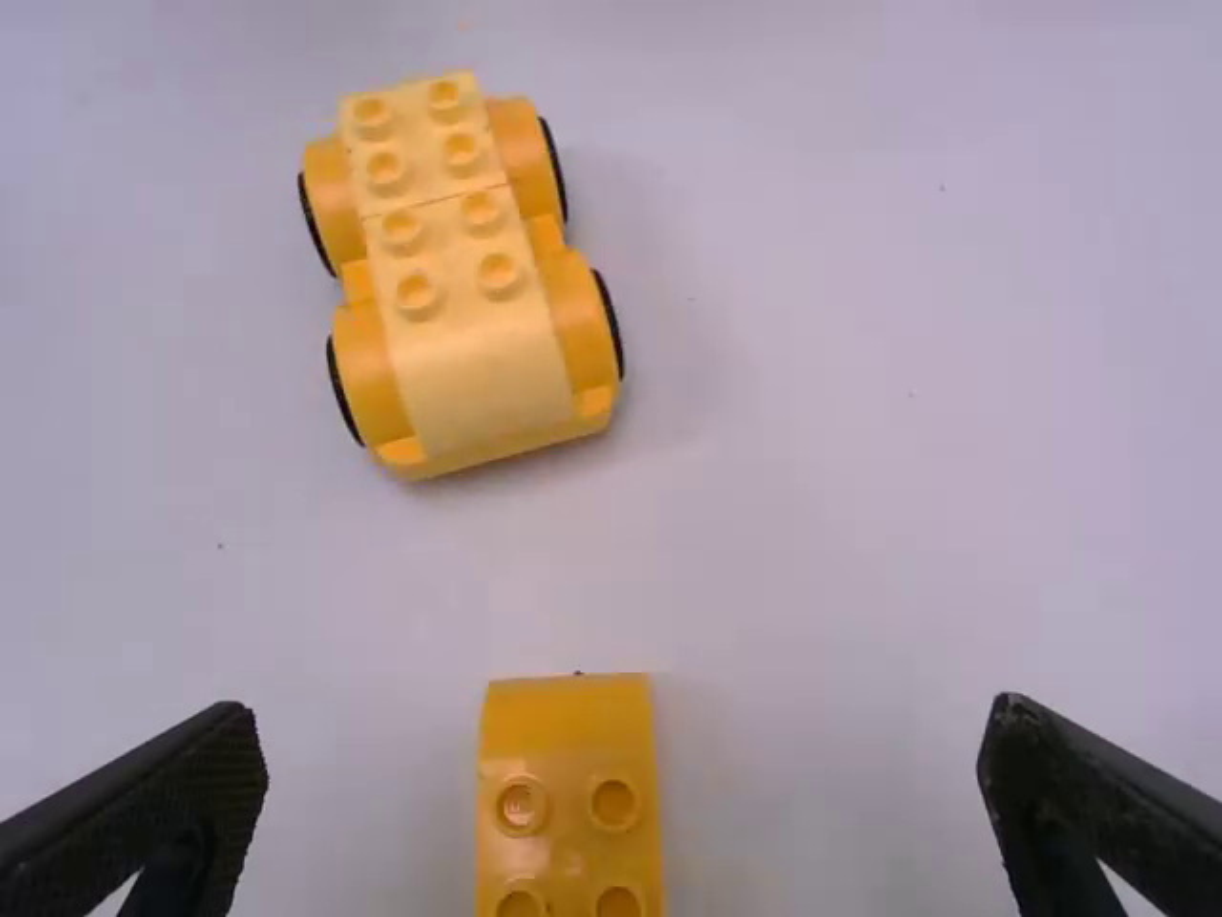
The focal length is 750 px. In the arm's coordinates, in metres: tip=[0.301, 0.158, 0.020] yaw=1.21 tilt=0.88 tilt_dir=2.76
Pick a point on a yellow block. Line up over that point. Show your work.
Yellow block: at (566, 797)
Spot straight below the gripper: (615, 758)
Offset right in the image ≈ -0.009 m
Offset up in the image ≈ -0.005 m
Image right, in the arm's axes = (cos(yaw), sin(yaw)) = (cos(1.21), sin(1.21)) = (0.353, 0.936)
Image up, in the arm's axes = (-sin(yaw), cos(yaw)) = (-0.936, 0.353)
Move = offset right × image right + offset up × image up = -0.009 × (0.353, 0.936) + (-0.005) × (-0.936, 0.353) = (0.002, -0.010) m
Goal = tip + move = (0.301, 0.158) + (0.002, -0.010) = (0.303, 0.148) m
Length of the move = √(0.002² + (-0.010)²) = 0.010 m
Already lined up (within 0.02 m)? 0.010 < 0.02, so yes
